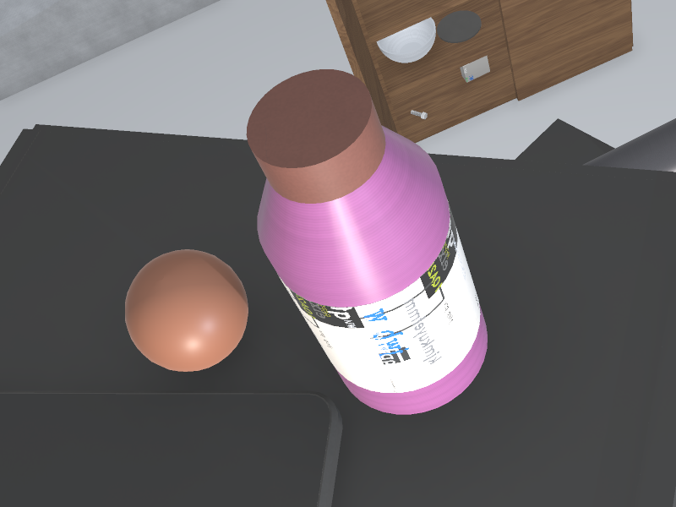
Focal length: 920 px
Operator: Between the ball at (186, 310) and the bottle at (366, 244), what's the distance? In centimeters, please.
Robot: ~8.6 centimeters
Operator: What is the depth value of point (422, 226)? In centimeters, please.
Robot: ~22.3 centimeters
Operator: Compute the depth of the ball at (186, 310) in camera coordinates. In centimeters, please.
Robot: ~28.2 centimeters
